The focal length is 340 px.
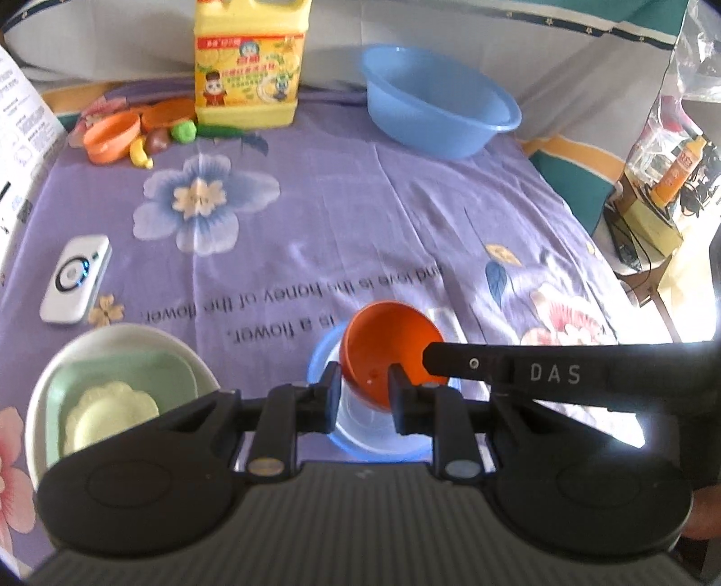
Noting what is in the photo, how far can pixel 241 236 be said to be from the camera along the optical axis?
31.3 centimetres

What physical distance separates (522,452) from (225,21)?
0.466 m

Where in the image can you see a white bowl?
(67,356)

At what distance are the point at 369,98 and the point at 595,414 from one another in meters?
0.524

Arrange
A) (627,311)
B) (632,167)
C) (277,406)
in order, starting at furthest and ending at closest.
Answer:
(632,167) > (627,311) > (277,406)

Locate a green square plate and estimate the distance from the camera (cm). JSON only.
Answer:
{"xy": [121, 369], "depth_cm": 20.2}

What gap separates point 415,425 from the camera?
9.8cm

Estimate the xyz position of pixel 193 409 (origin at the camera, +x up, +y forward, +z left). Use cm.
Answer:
(-3.4, 8.1, 4.8)

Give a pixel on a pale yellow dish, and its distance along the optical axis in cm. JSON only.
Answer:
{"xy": [109, 414], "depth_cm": 18.2}

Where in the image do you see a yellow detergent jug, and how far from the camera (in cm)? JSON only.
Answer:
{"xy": [247, 67], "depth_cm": 34.4}

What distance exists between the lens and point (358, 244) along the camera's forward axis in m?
0.338

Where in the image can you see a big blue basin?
(436, 107)

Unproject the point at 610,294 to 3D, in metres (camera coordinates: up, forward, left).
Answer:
(-0.007, 0.395, -0.364)

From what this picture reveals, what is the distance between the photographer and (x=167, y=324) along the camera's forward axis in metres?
0.245

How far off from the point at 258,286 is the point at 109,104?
470 millimetres

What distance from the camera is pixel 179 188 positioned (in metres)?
0.335

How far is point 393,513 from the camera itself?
0.160 ft

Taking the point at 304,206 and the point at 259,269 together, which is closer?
the point at 259,269

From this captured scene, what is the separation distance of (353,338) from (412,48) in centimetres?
57.7

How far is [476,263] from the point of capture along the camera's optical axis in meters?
0.349

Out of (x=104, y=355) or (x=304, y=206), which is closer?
(x=104, y=355)

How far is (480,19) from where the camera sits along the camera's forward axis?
43.4cm

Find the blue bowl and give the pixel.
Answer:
(324, 361)
